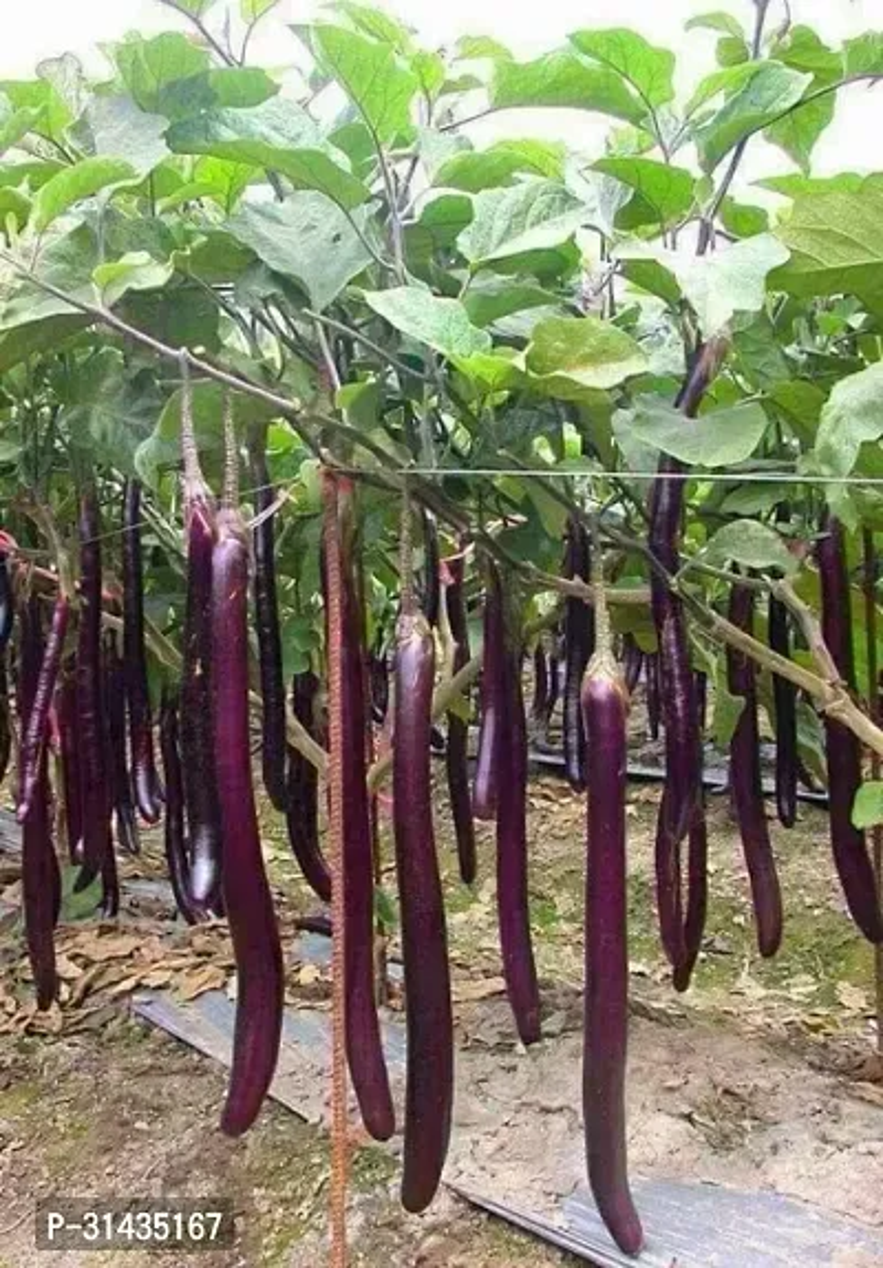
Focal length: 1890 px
(1) I want to know how far the green leaf at pixel (272, 146) is from the camera. Round it.
Solution: About 113 cm.
(2) Can you estimate how long the purple eggplant at pixel (243, 836) is? Round it.
Solution: About 36 cm.
(3) Checking: how far is the purple eggplant at pixel (243, 836) from the green leaf at pixel (272, 146)? Round it.
Solution: About 41 cm.
